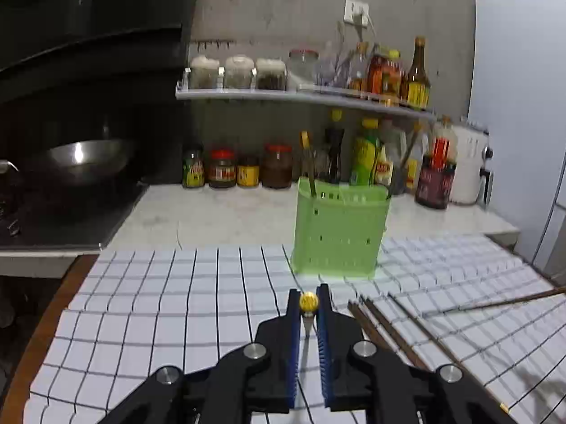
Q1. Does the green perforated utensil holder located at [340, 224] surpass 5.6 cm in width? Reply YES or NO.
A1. YES

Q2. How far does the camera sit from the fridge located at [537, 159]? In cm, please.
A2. Around 67.1 cm

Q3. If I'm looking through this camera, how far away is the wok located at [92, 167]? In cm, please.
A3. Around 48.2 cm

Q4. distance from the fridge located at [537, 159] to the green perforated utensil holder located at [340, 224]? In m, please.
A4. Around 0.810 m

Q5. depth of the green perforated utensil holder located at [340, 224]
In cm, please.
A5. Around 40.4 cm

